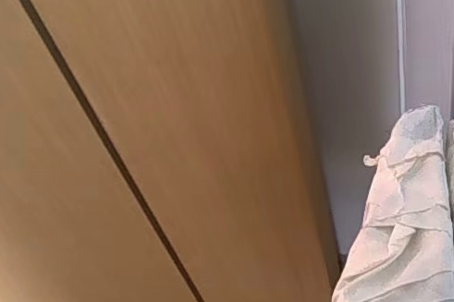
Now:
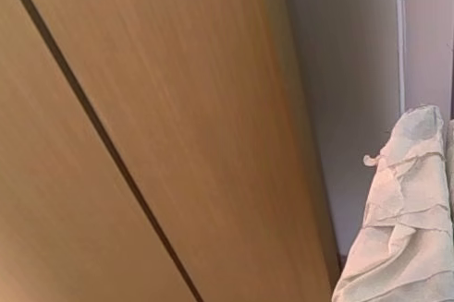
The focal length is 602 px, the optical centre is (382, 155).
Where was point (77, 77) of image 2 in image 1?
[76, 77]
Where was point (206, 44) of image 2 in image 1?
[206, 45]
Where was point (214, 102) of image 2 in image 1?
[214, 103]
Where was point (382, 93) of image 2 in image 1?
[383, 94]
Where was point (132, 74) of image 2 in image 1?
[132, 74]
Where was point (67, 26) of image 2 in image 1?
[66, 26]
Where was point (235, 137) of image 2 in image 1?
[235, 137]
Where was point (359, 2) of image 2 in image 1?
[359, 2]
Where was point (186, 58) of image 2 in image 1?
[185, 59]
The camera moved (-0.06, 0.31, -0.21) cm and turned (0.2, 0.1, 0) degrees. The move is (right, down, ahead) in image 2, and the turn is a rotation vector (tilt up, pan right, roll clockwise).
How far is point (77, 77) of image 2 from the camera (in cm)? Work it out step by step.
In image 1: (76, 77)
Lens distortion: small
Without the rotation = (76, 77) rotated by (-0.2, -0.1, 0) degrees = (75, 79)
Shift in x = 75 - 77 = -2 px, too small to triangulate
Depth ≈ 66.1 cm
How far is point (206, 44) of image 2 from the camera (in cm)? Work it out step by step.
In image 1: (206, 45)
Lens distortion: small
Without the rotation = (206, 45) rotated by (-0.2, -0.1, 0) degrees = (205, 47)
Shift in y = 47 - 44 = 3 px, too small to triangulate
Depth ≈ 60.7 cm
